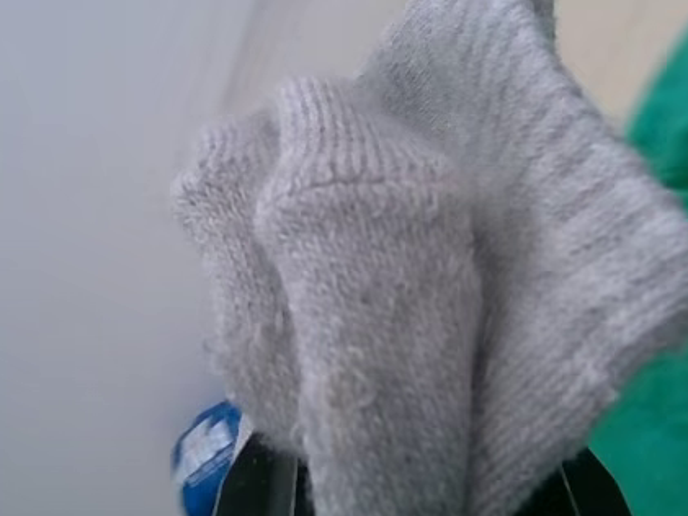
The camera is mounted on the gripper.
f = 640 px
Camera-to-socks at (435, 345) range in cm? Answer: about 6.0 centimetres
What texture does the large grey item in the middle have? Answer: Ribbed, fuzzy knit
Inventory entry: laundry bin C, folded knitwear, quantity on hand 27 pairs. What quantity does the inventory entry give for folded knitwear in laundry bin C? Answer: The entry lists 27 pairs of folded knitwear.
depth from camera for point (446, 18)
In cm, please. Answer: about 8.3 centimetres
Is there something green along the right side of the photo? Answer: Yes, there is.
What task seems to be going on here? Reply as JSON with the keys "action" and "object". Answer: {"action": "picking up or holding", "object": "grey knitted sock bundle"}
